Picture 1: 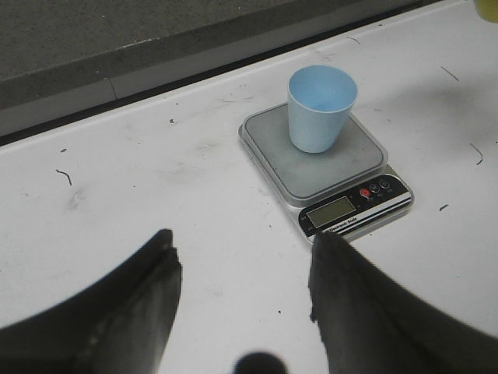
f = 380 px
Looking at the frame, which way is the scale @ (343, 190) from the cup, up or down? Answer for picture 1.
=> down
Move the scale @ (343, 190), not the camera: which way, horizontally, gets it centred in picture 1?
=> left
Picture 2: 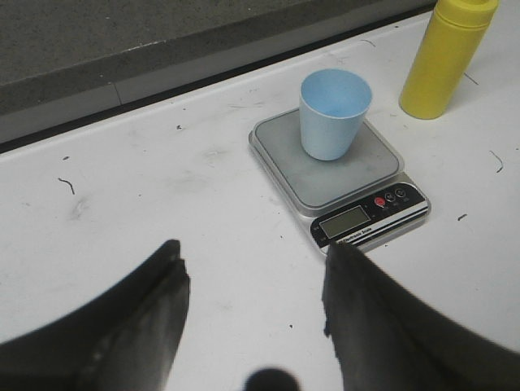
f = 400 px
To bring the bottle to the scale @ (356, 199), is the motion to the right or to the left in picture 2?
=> left
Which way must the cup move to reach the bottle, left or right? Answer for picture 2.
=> right
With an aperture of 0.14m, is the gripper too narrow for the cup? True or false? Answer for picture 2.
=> false
